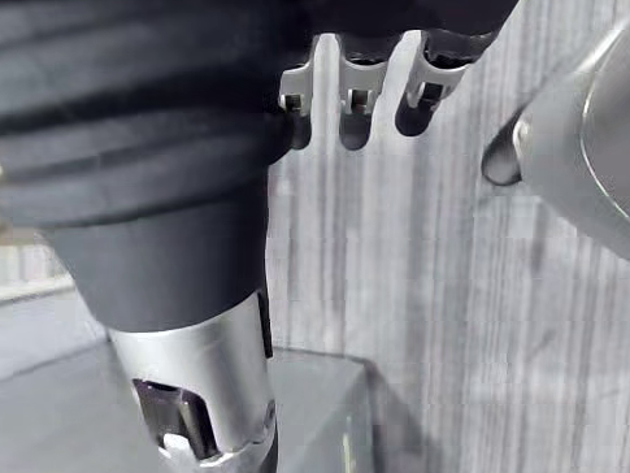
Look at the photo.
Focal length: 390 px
Q: Estimate how far from the lens the spot at pixel 316,241 is. Use a full sentence.
A: Measured from the camera, the spot at pixel 316,241 is 64.4 cm away.
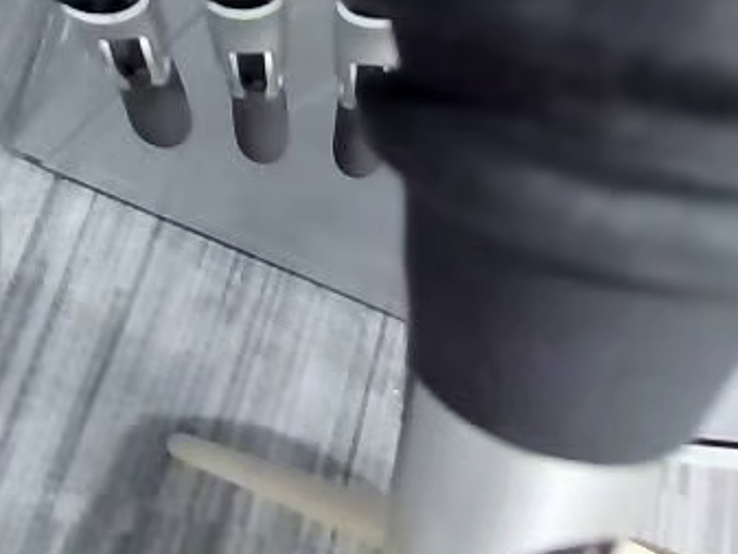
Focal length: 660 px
Q: Estimate how far from the lens the spot at pixel 513,526 is. Use a full sentence.
A: Measured from the camera, the spot at pixel 513,526 is 7.6 cm away.
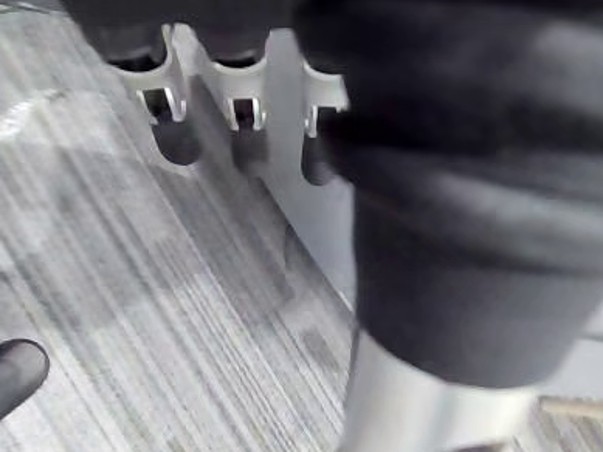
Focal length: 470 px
Q: Estimate how far from the lens the spot at pixel 186,152 is. Use a full sentence.
A: Measured from the camera, the spot at pixel 186,152 is 19.0 cm away.
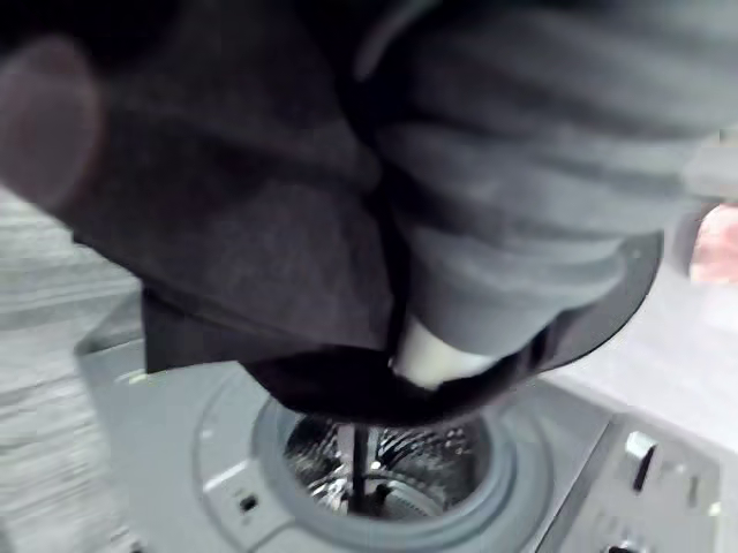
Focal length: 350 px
Q: Estimate how far from the lens the spot at pixel 451,257 is. Use a full sentence.
A: Measured from the camera, the spot at pixel 451,257 is 6.7 cm away.
